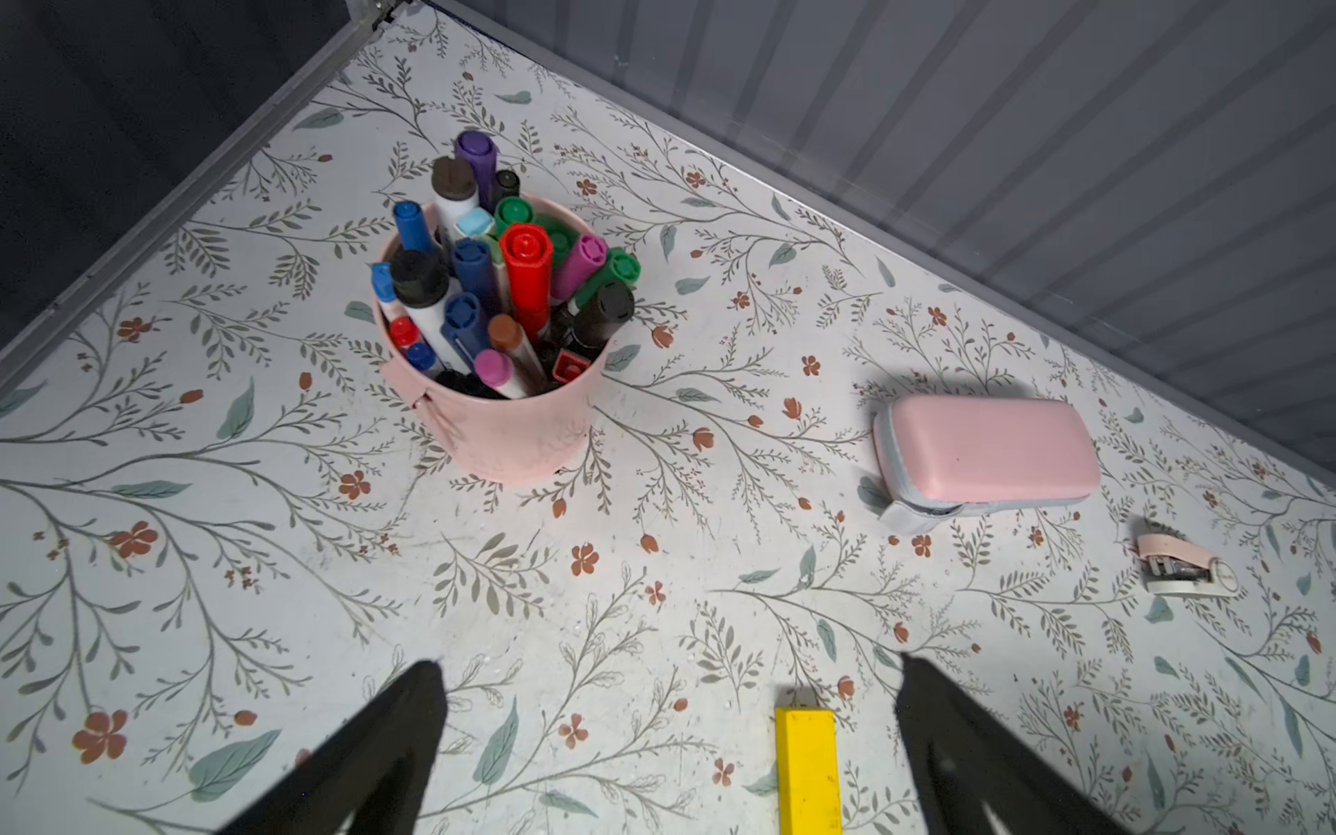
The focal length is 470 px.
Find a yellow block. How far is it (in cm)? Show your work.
Position in the image: (804, 728)
Edge pixels: (778, 773), (837, 769)
Size in pixels = √((837 - 778)² + (773 - 769)²) = 59 px
Physical size ≈ 3.1 cm
Distance = focal length · physical size / size in pixels = 470 · 3.1 / 59 = 24.7 cm
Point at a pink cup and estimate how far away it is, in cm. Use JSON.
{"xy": [512, 442], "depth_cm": 20.6}
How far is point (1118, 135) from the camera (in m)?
0.333
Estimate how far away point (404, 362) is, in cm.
16.1
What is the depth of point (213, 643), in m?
0.210
